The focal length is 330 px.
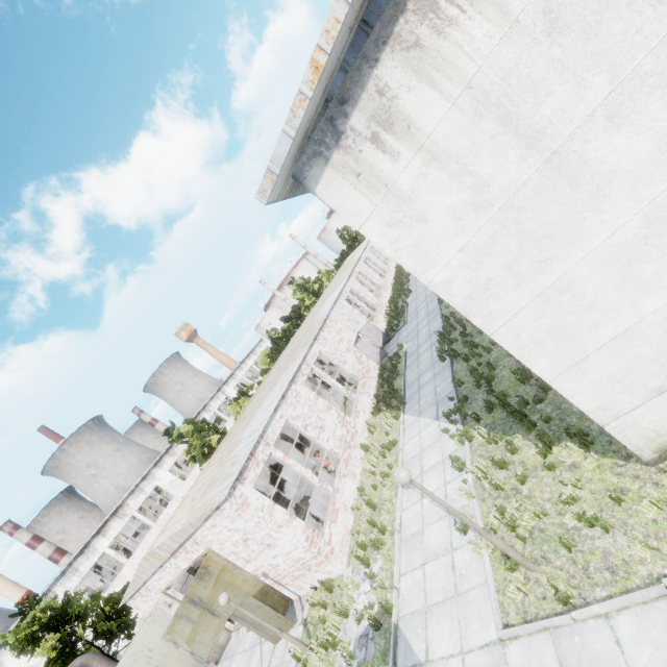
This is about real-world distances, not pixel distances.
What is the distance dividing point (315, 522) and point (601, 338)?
12491 millimetres

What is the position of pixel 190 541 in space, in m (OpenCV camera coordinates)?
(-5.54, 8.04, 12.90)

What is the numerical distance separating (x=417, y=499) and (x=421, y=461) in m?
1.47

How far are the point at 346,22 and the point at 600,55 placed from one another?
9.49 ft

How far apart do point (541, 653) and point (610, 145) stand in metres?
7.86

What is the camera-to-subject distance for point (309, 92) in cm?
399

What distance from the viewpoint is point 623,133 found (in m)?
4.02

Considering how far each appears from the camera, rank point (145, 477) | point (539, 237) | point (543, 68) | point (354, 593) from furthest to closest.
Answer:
point (145, 477) > point (354, 593) > point (539, 237) > point (543, 68)

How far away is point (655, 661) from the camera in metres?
4.54

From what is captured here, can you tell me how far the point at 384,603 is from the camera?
9.23m

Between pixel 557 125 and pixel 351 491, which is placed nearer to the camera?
pixel 557 125

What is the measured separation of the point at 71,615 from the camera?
17844mm

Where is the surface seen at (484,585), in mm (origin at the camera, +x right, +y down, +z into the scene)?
(3207, 5359, 7102)

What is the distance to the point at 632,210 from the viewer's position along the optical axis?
171 inches

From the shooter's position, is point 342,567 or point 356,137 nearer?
point 356,137

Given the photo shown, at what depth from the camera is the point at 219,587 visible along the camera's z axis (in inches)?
485

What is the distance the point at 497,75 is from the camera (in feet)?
13.2

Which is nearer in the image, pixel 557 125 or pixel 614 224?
pixel 557 125

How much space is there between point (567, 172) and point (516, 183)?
1.95 feet

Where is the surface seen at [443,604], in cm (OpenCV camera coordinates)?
(254, 627, 770)

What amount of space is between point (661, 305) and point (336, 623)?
1156 cm

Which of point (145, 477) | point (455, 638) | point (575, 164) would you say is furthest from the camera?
point (145, 477)

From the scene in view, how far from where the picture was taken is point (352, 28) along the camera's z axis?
13.1 ft
